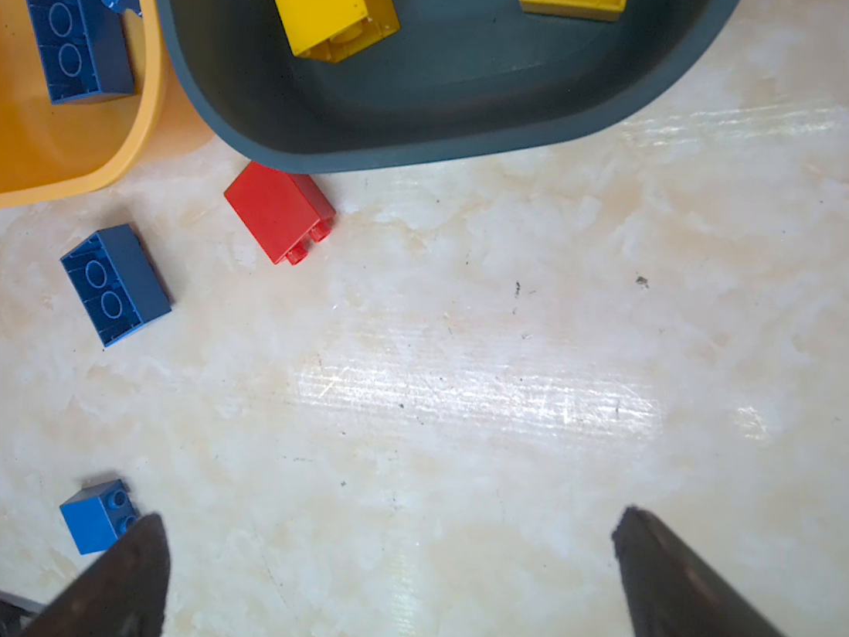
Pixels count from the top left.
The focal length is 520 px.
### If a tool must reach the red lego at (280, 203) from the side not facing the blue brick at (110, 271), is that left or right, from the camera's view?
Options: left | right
right

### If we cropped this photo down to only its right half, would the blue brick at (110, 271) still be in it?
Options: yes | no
no

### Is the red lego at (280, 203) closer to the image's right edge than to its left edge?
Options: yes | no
no

